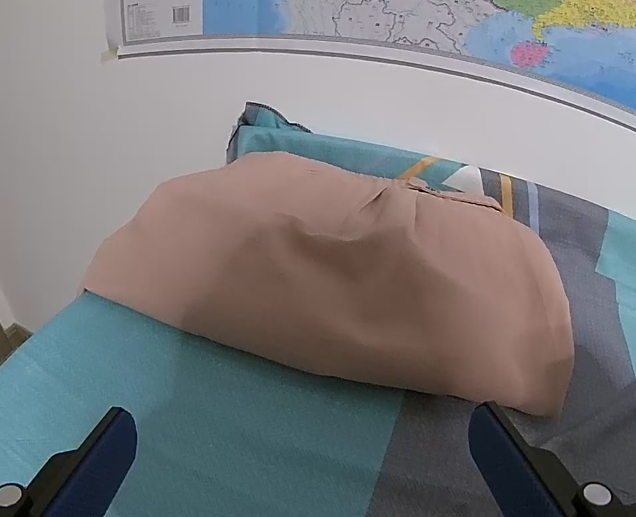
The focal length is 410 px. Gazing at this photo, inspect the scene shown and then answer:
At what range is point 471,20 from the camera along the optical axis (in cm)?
32.0

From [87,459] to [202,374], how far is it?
0.458 ft

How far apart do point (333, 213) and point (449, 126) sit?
0.589 ft

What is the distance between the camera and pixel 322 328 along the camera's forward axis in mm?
205

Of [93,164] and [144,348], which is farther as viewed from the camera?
[93,164]

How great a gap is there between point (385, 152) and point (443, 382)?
0.277 m

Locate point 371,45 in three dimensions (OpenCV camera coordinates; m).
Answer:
(0.055, -0.212, 0.369)

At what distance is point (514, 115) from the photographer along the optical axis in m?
0.351

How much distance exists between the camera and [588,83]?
303 mm

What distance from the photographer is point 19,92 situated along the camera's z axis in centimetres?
57.0

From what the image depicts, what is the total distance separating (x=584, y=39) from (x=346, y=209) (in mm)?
285

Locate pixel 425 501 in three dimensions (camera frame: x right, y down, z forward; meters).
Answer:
(0.049, 0.106, 0.155)

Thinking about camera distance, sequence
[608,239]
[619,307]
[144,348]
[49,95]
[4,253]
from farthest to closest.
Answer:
[4,253]
[49,95]
[608,239]
[619,307]
[144,348]

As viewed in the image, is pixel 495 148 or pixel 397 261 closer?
pixel 397 261

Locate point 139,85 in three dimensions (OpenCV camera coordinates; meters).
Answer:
(-0.236, -0.238, 0.485)

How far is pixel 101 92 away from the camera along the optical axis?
1.681 ft

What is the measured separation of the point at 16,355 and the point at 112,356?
6.8 centimetres

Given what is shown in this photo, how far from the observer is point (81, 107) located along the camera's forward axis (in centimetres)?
53.9

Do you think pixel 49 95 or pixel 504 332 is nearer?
pixel 504 332

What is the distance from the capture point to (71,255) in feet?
2.418

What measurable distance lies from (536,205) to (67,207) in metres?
0.748

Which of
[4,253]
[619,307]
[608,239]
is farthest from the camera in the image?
[4,253]

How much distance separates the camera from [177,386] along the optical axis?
0.655 ft
